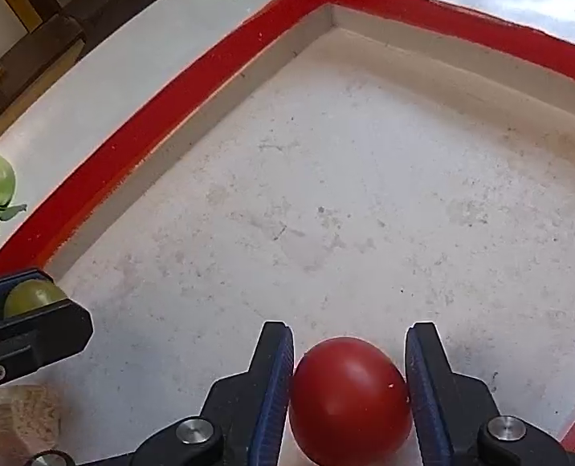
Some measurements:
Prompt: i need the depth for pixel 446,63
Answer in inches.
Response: 7.8 inches

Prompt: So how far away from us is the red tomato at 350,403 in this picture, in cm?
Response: 10.6 centimetres

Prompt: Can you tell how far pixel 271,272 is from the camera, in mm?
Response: 176 millimetres

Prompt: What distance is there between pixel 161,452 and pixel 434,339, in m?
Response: 0.066 metres

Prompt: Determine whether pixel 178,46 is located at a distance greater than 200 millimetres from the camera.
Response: yes

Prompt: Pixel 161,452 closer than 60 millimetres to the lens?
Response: no

